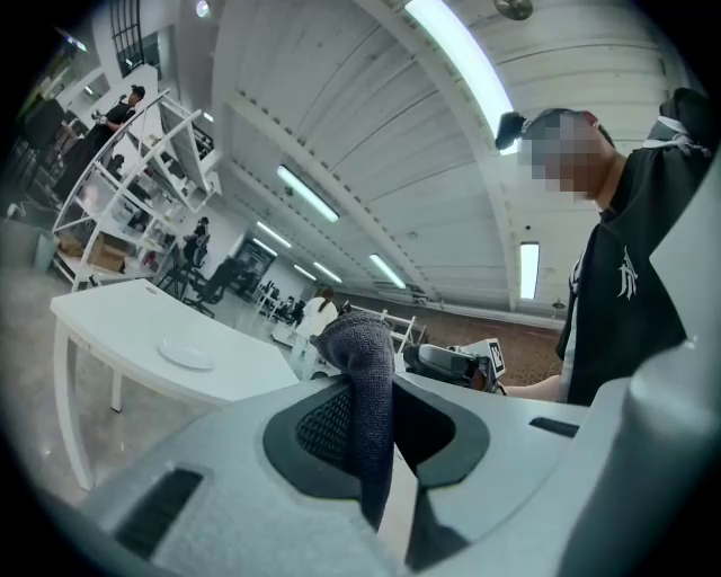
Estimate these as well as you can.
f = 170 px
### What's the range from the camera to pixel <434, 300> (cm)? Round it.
451 cm

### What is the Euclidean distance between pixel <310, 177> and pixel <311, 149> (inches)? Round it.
25 in

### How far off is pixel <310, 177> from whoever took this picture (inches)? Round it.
102 in

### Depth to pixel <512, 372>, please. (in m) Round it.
2.61 m

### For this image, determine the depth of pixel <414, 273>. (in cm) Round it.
387 cm

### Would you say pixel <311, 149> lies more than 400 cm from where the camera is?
No

